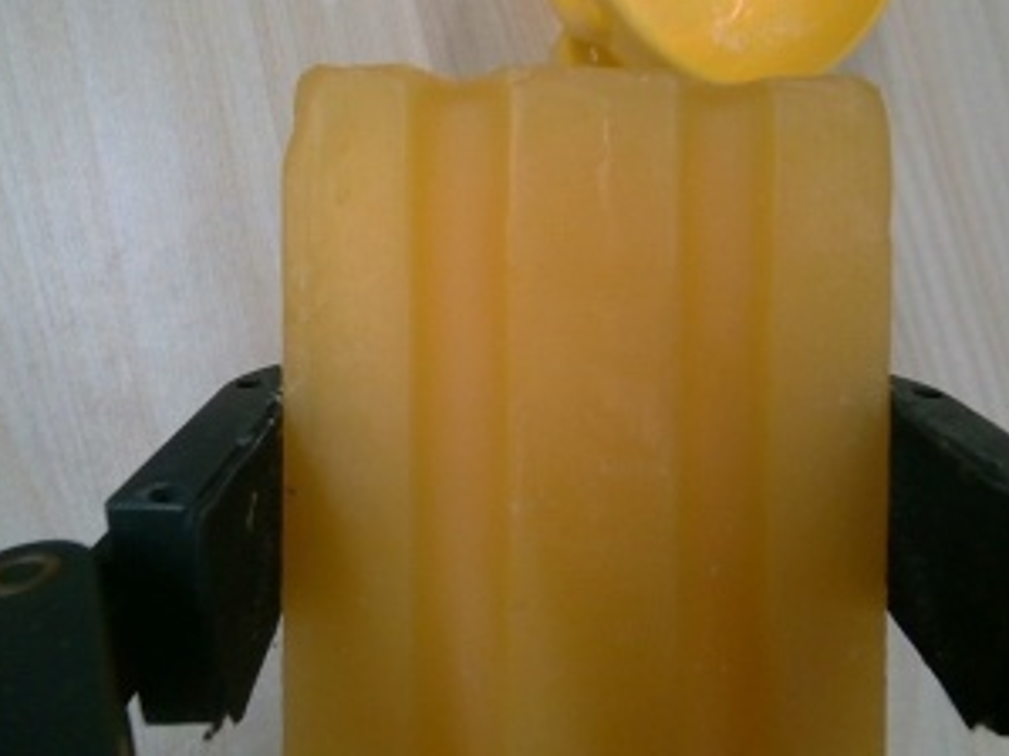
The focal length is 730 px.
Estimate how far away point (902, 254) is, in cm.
19.0
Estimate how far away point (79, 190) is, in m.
0.17
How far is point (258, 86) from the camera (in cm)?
17.6
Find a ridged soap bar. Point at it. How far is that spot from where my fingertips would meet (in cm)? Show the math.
Where the fingertips would meet: at (559, 407), depth: about 11.2 cm
Ridged soap bar: at (592, 416), depth: about 7.6 cm
Forward = object depth - fingertip depth = 7.6 - 11.2 = -3.6 cm
Right of the fingertips: about 0.1 cm
Down from the fingertips: about -0.2 cm
Total distance = sqrt(forward^2 + right^2 + down^2) = sqrt((-3.6)^2 + 0.1^2 + (-0.2)^2) = 3.6 cm
